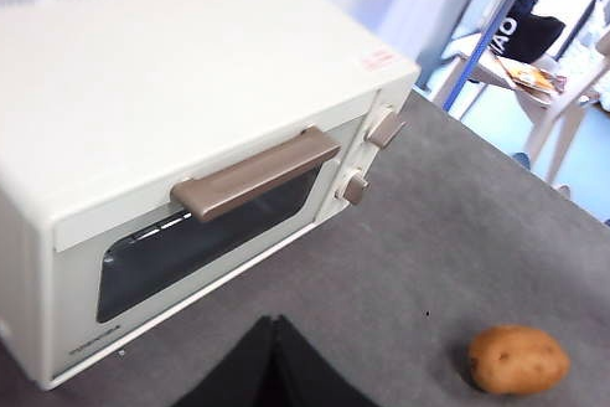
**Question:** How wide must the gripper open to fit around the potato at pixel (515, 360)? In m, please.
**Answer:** 0.060 m.

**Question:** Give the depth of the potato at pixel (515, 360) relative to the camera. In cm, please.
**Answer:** 50.0 cm.

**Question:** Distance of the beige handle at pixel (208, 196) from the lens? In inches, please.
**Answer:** 13.1 in.

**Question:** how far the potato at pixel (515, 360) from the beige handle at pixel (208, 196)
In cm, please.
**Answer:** 33.3 cm.

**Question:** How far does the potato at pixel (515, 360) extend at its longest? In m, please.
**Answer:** 0.091 m.

